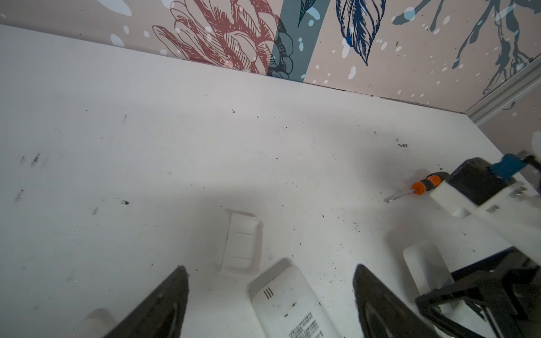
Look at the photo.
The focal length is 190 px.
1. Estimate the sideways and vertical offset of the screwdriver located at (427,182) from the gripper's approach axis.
The alignment correction needed for the screwdriver located at (427,182) in the gripper frame is 0.261 m to the right and 0.075 m down.
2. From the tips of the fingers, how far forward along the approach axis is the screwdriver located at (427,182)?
Along the tool axis, the screwdriver located at (427,182) sits beyond the tool tip by 0.200 m.
